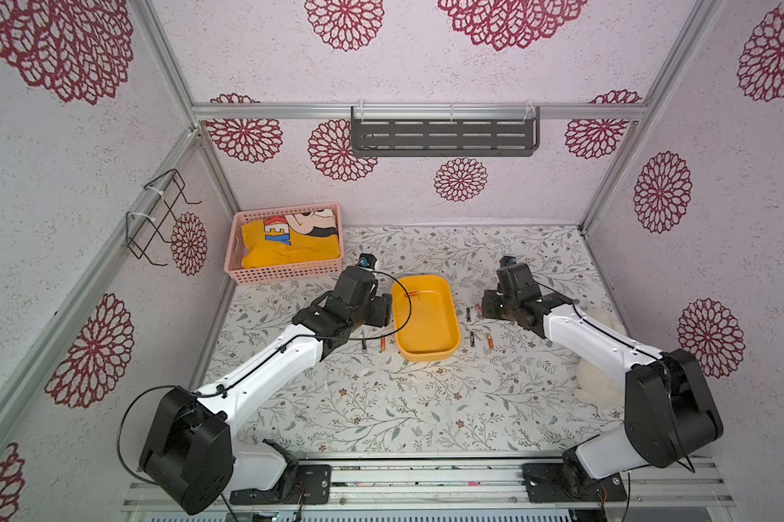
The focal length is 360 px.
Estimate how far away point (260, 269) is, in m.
1.040
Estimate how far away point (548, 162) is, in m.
1.108
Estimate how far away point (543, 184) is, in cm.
116.9
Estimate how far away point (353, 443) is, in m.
0.810
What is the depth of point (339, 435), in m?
0.823
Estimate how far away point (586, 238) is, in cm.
128.5
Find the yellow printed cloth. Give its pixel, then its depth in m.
(311, 233), 1.131 m
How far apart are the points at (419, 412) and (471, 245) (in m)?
0.566
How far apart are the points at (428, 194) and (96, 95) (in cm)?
84.9
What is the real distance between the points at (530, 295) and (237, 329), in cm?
76.7
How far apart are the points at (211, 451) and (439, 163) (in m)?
0.933
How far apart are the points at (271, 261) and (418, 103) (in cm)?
59.1
